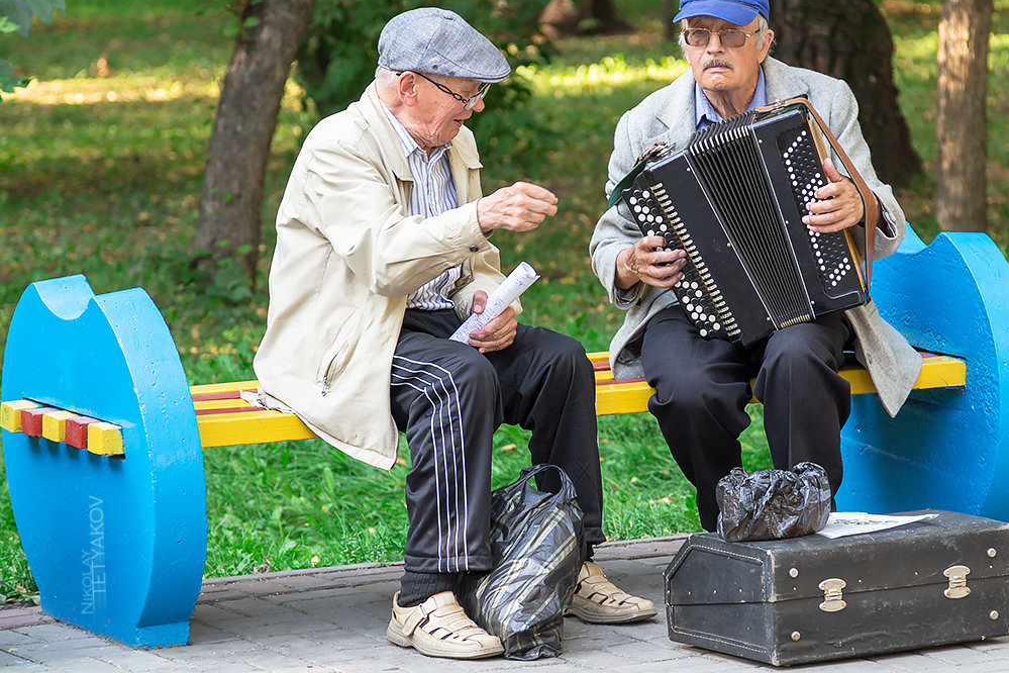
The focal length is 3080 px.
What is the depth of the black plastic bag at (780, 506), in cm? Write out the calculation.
Edge pixels: (717, 506), (831, 496)
Physical size ≈ 27.5 cm
Apparent size = √((831 − 717)² + (506 − 496)²) = 114 px
Distance from the camera = focal length × physical size / apparent size = 3080 × 27.5 / 114 = 743.0 cm
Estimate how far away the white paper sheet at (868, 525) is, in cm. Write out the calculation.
Edge pixels: (829, 516), (935, 516)
Physical size ≈ 26.6 cm
Apparent size = 935 − 829 = 106 px
Distance from the camera = focal length × physical size / apparent size = 3080 × 26.6 / 106 = 772.9 cm
